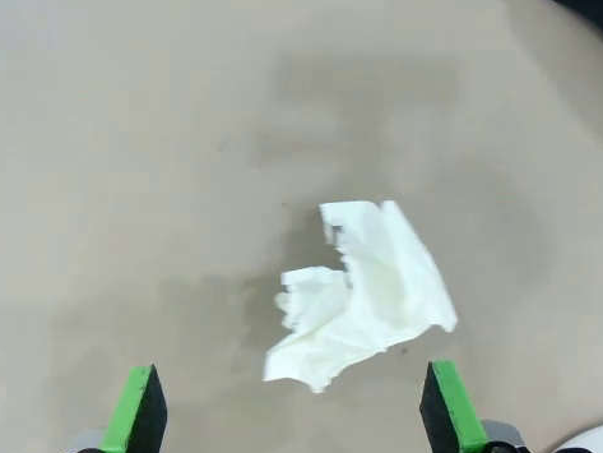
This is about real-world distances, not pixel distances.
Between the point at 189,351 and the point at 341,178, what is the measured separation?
0.11 meters

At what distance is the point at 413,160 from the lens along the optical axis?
19.0 cm

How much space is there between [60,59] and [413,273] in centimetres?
18.9

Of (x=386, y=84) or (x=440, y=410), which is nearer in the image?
(x=440, y=410)

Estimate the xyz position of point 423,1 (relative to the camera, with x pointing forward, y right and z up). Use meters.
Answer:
(0.178, 0.050, 0.097)

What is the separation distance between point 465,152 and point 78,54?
0.599 feet

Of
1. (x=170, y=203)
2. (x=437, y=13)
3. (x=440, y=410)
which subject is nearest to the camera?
(x=440, y=410)

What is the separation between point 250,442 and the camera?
0.724ft

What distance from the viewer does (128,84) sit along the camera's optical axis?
0.637 ft

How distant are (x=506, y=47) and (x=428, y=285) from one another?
10.9cm

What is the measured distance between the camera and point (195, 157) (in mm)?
197

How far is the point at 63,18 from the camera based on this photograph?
19.1 centimetres

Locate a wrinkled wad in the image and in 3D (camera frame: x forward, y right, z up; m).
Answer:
[358,294], at (0.171, 0.021, -0.025)

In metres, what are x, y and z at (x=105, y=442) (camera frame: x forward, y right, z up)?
(0.097, -0.049, -0.051)

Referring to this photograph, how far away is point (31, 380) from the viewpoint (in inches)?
8.95

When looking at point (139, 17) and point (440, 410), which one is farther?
point (139, 17)

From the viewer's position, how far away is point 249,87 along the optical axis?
191 mm

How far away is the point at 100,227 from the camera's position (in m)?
0.21
